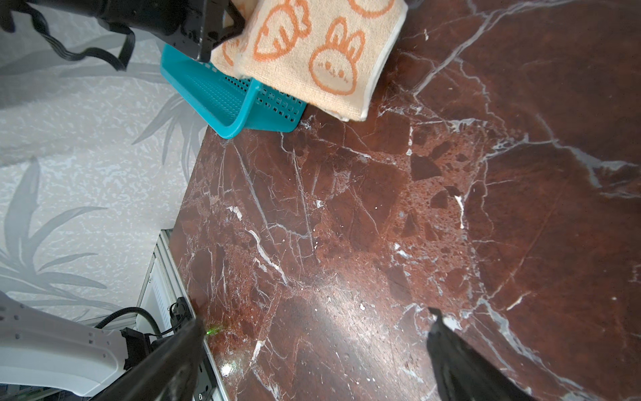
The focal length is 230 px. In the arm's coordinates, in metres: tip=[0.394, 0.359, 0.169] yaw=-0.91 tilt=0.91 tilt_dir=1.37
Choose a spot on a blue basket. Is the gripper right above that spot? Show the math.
Blue basket: at (259, 113)
Going straight down, the gripper lands at: (415, 281)
Error right in the image: about -0.138 m
Error up in the image: about 0.177 m
Image right, in the arm's axes = (cos(yaw), sin(yaw)) = (cos(-0.91), sin(-0.91)) = (0.614, -0.790)
Image up, in the arm's axes = (-sin(yaw), cos(yaw)) = (0.790, 0.614)
Move = error right * image right + error up * image up = -0.138 * (0.614, -0.790) + 0.177 * (0.790, 0.614) = (0.055, 0.218) m
Goal = tip + move = (0.394, 0.359) + (0.055, 0.218) = (0.449, 0.577) m
Length of the move = sqrt(0.055^2 + 0.218^2) = 0.225 m
Lined up (within 0.02 m)? 0.225 >= 0.02, so no
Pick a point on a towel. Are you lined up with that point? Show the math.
Towel: at (314, 47)
Going straight down, the gripper lands at: (415, 281)
Error right in the image: about -0.048 m
Error up in the image: about 0.203 m
Image right, in the arm's axes = (cos(yaw), sin(yaw)) = (cos(-0.91), sin(-0.91)) = (0.614, -0.790)
Image up, in the arm's axes = (-sin(yaw), cos(yaw)) = (0.790, 0.614)
Move = error right * image right + error up * image up = -0.048 * (0.614, -0.790) + 0.203 * (0.790, 0.614) = (0.131, 0.163) m
Goal = tip + move = (0.394, 0.359) + (0.131, 0.163) = (0.525, 0.522) m
Length of the move = sqrt(0.131^2 + 0.163^2) = 0.209 m
Lined up (within 0.02 m)? 0.209 >= 0.02, so no
